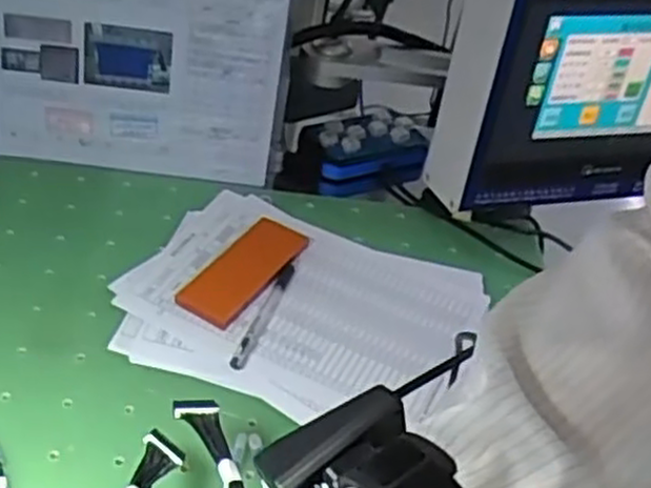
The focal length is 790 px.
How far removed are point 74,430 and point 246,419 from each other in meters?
0.137

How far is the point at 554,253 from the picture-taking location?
0.911 metres

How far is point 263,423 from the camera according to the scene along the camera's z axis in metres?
0.634

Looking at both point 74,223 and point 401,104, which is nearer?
point 74,223

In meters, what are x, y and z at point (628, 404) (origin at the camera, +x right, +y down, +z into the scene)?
(0.119, 0.064, 0.326)

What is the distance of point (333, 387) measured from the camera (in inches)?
26.27

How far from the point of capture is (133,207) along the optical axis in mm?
816

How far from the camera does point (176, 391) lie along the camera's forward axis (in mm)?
639

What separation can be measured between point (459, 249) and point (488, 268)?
0.130 ft

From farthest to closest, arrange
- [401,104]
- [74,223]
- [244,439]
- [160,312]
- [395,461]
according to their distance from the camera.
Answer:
[401,104] → [74,223] → [160,312] → [244,439] → [395,461]

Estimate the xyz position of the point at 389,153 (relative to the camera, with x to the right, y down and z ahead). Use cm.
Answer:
(7.3, -10.5, 94.3)

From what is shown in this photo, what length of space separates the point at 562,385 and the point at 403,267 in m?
0.479

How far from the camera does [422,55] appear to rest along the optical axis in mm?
915

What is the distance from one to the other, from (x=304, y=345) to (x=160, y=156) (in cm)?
28.0

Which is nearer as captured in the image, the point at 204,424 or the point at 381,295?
the point at 204,424

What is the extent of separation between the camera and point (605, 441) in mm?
322

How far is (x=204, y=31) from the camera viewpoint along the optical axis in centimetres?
78.8

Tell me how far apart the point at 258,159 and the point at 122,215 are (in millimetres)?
159

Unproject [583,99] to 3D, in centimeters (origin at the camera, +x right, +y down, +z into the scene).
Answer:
(23.9, -13.4, 78.4)

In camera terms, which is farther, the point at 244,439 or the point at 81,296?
the point at 81,296

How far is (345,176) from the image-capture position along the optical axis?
0.915 meters

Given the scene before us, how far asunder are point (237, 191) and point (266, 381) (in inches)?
10.33

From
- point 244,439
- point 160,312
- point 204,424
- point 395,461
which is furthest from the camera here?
point 160,312
